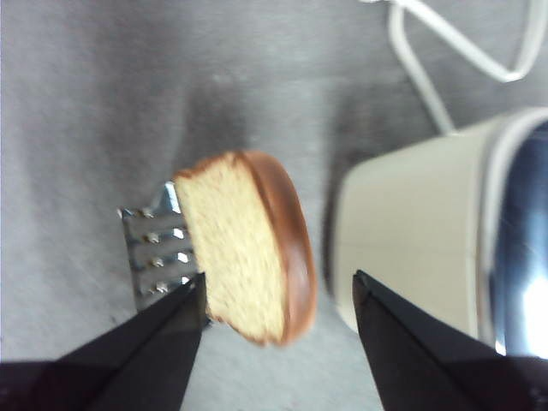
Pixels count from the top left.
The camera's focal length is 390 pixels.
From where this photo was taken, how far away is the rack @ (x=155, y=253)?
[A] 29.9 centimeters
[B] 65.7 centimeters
[A] 29.9 centimeters
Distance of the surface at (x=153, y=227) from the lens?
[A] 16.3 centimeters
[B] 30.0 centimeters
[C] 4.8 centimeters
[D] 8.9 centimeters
[B] 30.0 centimeters
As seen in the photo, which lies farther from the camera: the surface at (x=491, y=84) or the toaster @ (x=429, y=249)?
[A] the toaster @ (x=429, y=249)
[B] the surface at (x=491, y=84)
[B] the surface at (x=491, y=84)
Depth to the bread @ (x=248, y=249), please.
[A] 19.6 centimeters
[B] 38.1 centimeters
[A] 19.6 centimeters
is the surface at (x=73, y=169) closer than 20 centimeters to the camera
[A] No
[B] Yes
[A] No
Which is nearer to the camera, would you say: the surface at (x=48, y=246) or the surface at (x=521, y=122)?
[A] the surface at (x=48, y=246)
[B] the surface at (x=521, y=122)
[B] the surface at (x=521, y=122)
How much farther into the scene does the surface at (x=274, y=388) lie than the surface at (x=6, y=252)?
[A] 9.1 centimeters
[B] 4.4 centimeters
[B] 4.4 centimeters
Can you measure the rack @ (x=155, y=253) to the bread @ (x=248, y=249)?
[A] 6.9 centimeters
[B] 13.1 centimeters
[B] 13.1 centimeters
